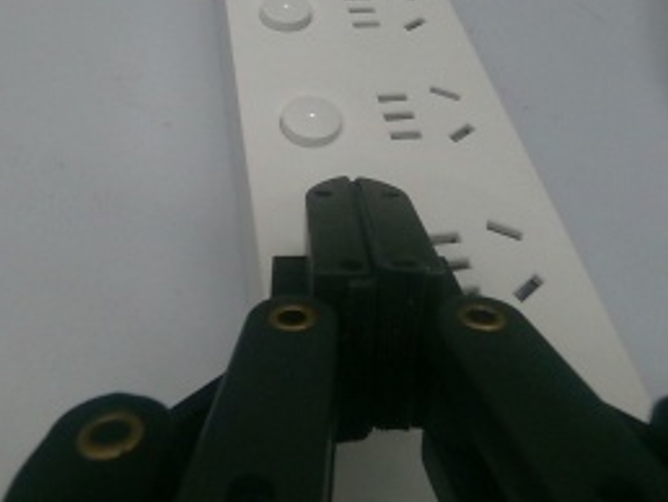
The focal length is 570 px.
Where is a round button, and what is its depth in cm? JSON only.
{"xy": [311, 117], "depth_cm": 13.5}
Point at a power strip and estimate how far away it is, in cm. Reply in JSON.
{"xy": [363, 94], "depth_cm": 14.4}
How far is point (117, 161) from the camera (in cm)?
16.3
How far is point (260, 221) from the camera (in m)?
0.100
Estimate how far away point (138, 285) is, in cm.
14.0
